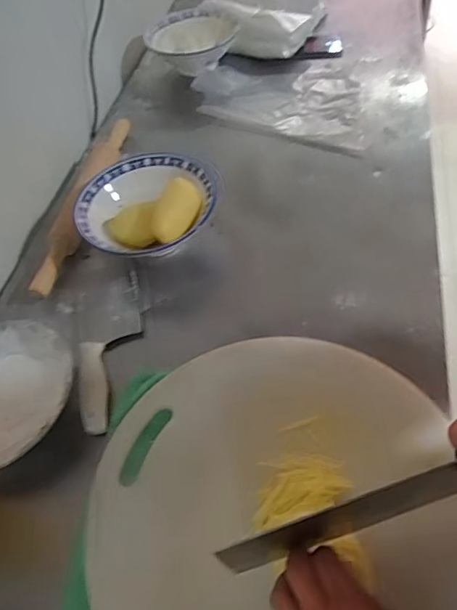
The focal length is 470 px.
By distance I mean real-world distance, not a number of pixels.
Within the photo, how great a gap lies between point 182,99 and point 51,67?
298 mm

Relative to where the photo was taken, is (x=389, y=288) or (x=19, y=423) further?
(x=389, y=288)

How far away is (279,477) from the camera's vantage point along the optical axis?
0.458 meters

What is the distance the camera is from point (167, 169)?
27.84 inches

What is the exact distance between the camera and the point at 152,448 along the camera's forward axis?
49.5 cm

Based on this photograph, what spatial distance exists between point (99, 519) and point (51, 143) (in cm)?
94.6

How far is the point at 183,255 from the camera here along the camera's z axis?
2.182 ft

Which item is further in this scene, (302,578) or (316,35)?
(316,35)

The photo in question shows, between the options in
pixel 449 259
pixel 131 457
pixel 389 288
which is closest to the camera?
pixel 131 457

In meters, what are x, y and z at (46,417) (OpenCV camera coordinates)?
(-0.195, 0.121, 0.501)

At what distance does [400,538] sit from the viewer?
0.395m

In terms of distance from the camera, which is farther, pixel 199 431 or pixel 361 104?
pixel 361 104

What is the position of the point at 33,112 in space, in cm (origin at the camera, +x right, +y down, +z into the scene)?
(-43.8, -43.1, 105.2)

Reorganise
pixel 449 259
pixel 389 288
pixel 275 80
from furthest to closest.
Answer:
pixel 449 259 > pixel 275 80 > pixel 389 288

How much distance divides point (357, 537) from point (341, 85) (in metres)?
0.778

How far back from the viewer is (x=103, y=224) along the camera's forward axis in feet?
2.132

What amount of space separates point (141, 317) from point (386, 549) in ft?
1.255

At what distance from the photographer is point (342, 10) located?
1056 mm

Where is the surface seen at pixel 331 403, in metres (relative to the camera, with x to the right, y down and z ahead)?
(0.112, 0.106, 0.506)

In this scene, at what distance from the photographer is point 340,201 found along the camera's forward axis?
715 millimetres

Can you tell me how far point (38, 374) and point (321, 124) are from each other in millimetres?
608

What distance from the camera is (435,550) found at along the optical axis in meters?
0.384

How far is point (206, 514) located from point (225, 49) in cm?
85.2
